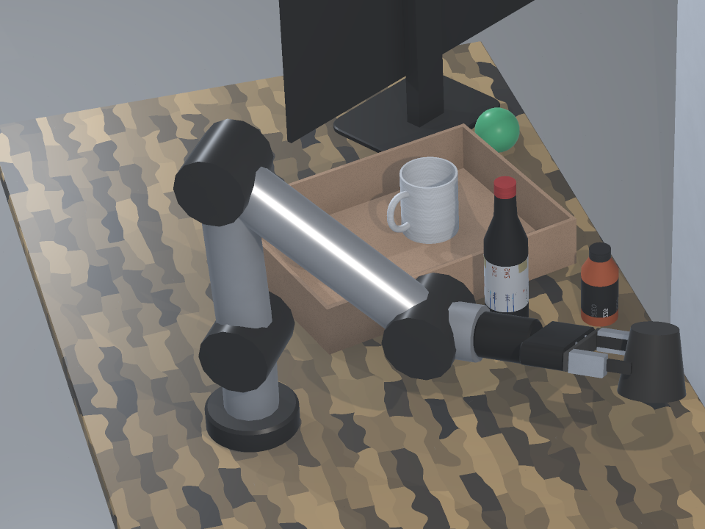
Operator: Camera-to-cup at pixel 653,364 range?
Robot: 3.78 m.
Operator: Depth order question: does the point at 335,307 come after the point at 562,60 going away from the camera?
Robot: No.
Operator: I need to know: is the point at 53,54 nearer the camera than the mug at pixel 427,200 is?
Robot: No.
